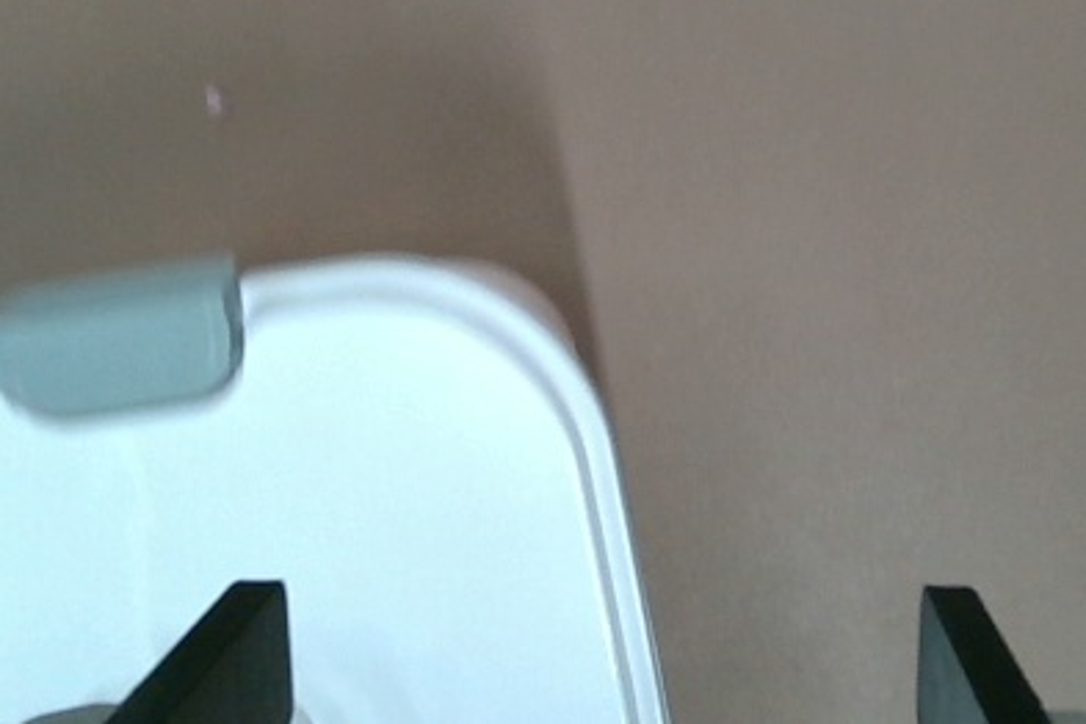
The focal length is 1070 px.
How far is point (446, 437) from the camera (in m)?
0.274
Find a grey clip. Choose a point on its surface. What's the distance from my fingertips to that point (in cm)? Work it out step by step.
Where the fingertips would meet: at (604, 643), depth ≈ 16.4 cm
Grey clip: at (111, 332), depth ≈ 26.6 cm
Forward = object depth − fingertip depth = 26.6 − 16.4 = 10.2 cm
Right of the fingertips ≈ -13.0 cm
Down from the fingertips ≈ -3.9 cm
Straight-line distance = √(forward² + right² + down²) = √(10.2² + (-13.0)² + (-3.9)²) = 17.0 cm
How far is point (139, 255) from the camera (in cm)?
42.5
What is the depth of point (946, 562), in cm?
44.4
